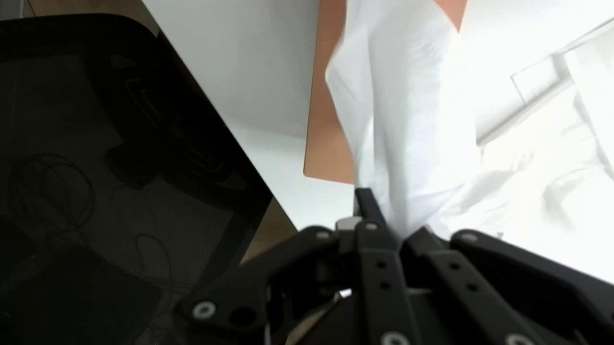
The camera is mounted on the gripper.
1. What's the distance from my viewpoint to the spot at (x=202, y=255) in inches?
roughly 23.6 in
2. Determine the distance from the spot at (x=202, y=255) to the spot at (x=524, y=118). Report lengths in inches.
roughly 20.1 in
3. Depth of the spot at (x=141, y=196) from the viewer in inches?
roughly 22.4 in
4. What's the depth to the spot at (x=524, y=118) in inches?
roughly 15.6 in
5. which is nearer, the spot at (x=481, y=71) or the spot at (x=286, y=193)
the spot at (x=481, y=71)
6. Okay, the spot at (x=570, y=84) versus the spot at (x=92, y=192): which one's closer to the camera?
the spot at (x=570, y=84)
